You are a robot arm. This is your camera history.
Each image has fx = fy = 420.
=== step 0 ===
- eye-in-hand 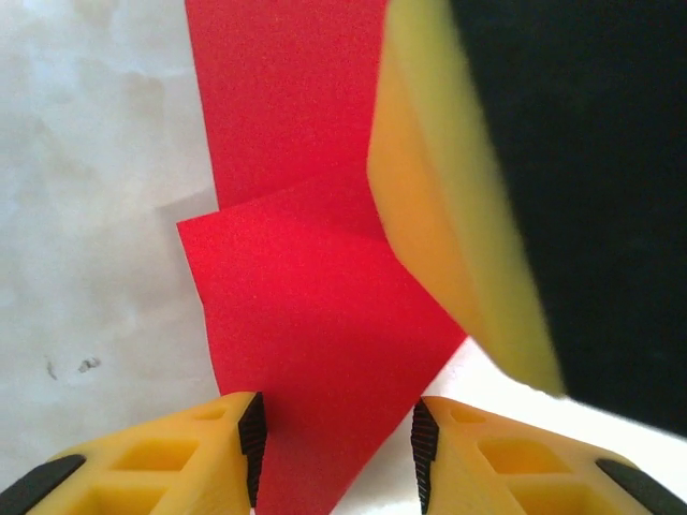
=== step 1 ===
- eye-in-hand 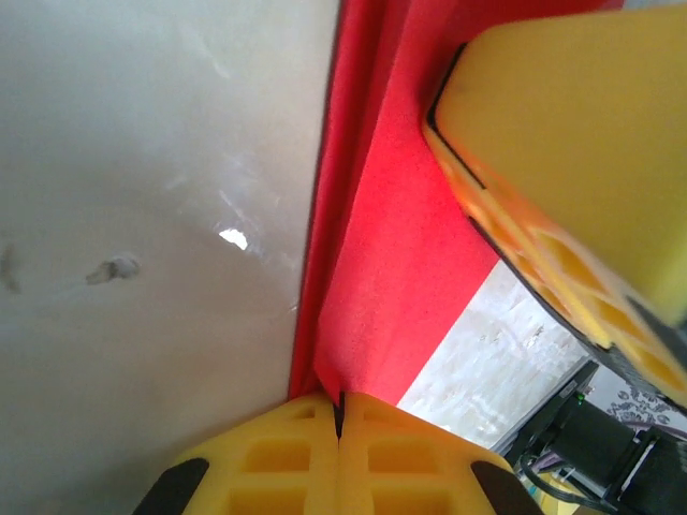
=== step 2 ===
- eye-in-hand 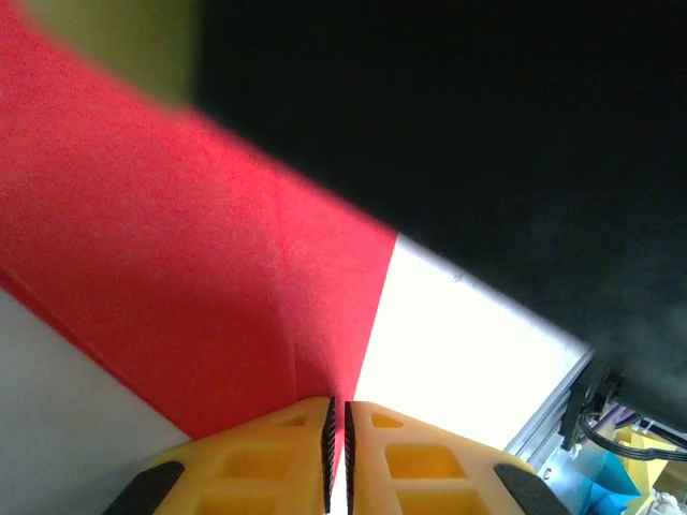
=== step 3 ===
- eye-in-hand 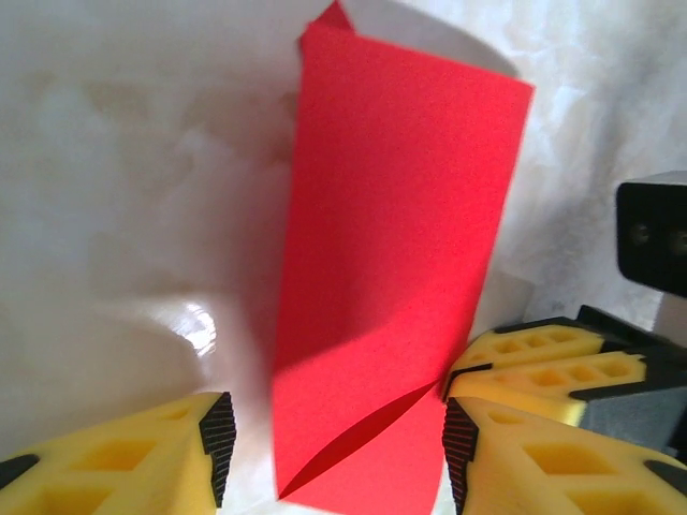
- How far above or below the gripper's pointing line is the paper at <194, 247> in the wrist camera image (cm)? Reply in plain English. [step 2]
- Relative to where the jaws point in the wrist view, the paper at <194, 247> is 4.7 centimeters up.
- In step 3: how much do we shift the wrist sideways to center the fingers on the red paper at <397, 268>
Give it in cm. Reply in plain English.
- Lining my fingers up with the red paper at <397, 268> takes a sideways move of 1.6 centimeters right.
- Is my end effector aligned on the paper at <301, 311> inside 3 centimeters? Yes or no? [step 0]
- yes
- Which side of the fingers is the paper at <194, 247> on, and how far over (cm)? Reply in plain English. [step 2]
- Measured left/right from the fingertips, the paper at <194, 247> sits 2.1 centimeters left.
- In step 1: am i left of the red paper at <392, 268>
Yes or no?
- yes
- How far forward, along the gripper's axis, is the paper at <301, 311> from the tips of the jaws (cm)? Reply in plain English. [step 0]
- Only counting the approach direction, the paper at <301, 311> is forward of the fingertip plane by 2.1 centimeters.
